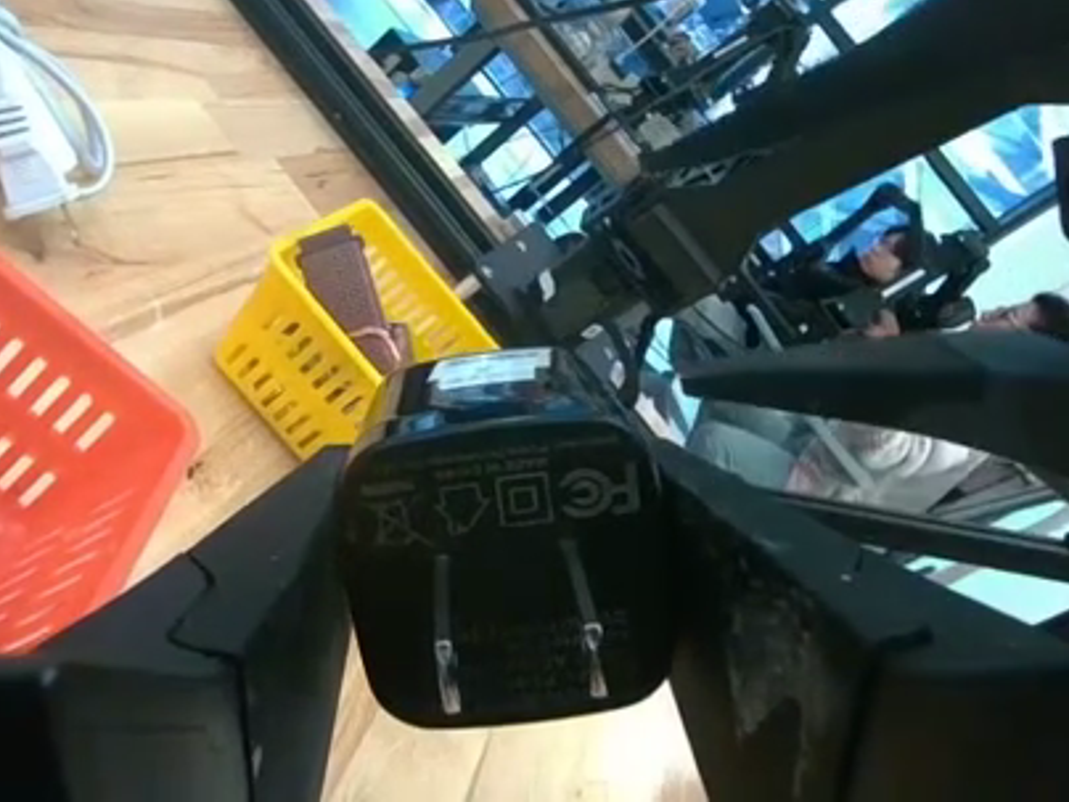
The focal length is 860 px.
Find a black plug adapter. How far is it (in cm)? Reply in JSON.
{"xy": [496, 562], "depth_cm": 8.8}
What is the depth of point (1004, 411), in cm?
14.7
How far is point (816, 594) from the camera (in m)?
0.066
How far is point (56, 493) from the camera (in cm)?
22.1
